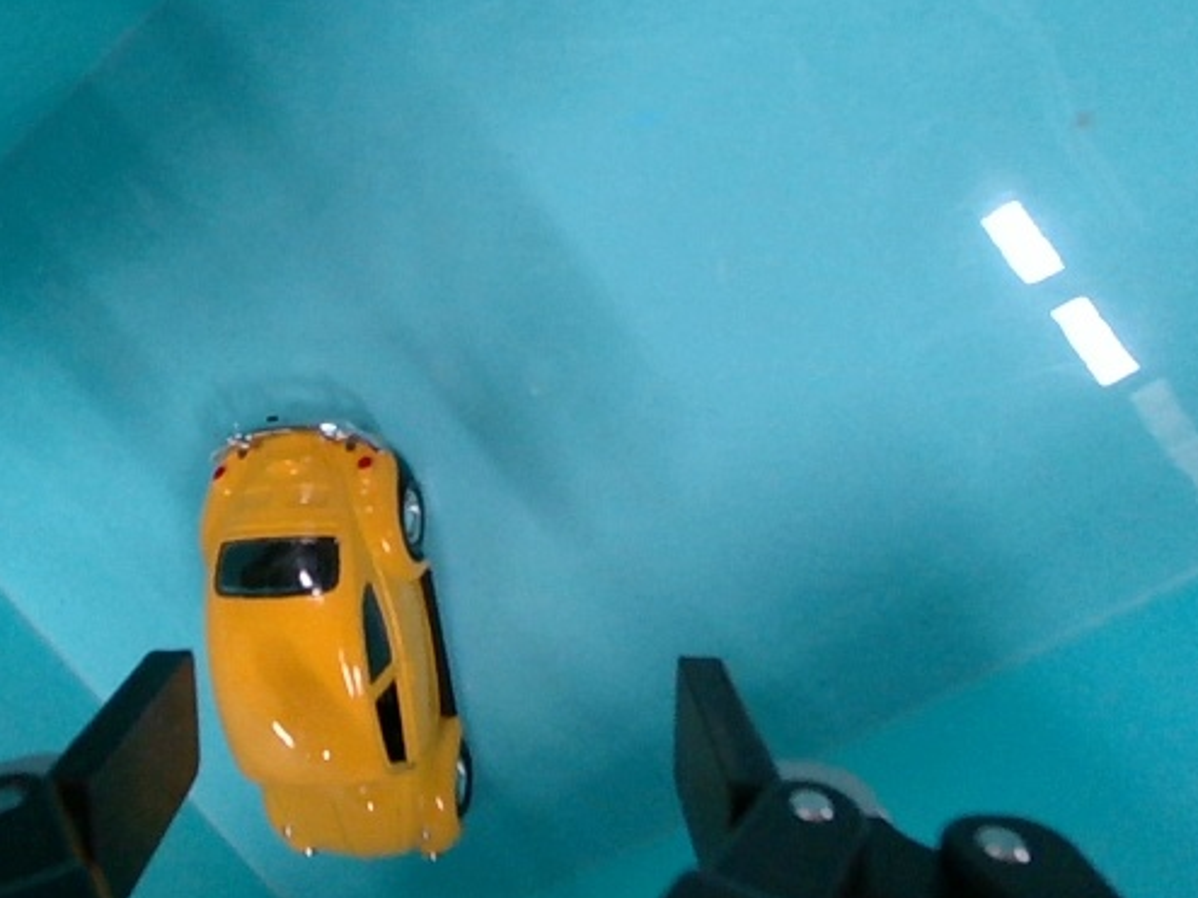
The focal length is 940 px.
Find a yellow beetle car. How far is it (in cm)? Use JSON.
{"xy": [330, 664], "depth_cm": 17.9}
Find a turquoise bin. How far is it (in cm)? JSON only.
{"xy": [749, 156], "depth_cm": 18.0}
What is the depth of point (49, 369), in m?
0.217
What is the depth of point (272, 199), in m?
0.198
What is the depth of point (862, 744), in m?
0.207
